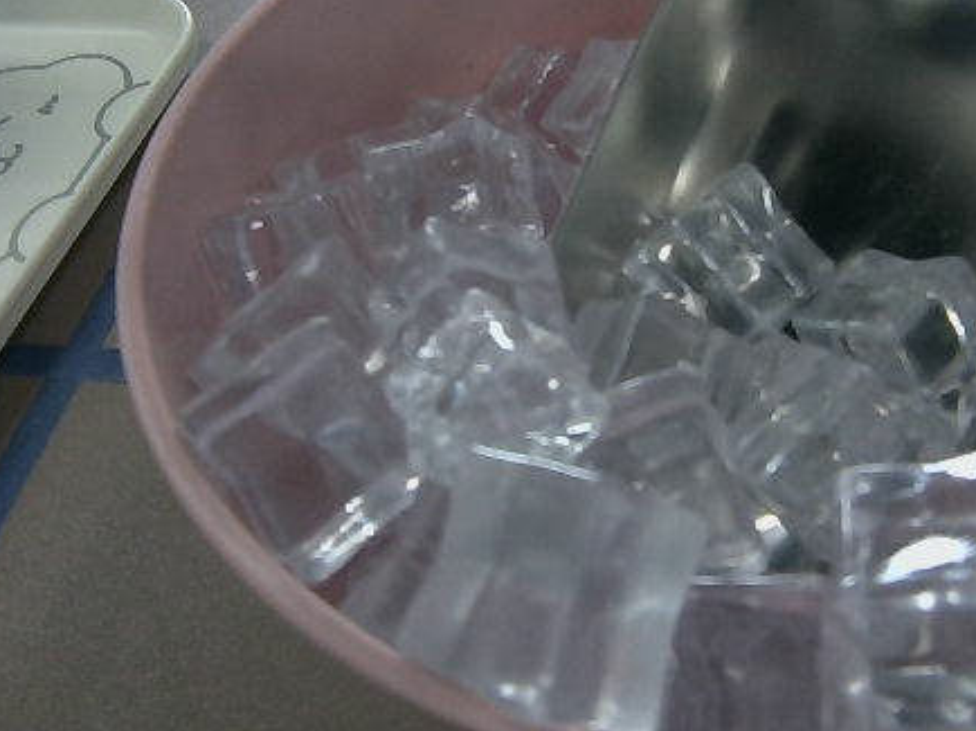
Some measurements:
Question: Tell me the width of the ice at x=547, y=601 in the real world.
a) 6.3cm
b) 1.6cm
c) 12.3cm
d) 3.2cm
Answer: d

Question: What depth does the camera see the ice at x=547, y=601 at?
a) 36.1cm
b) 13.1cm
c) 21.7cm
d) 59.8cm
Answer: b

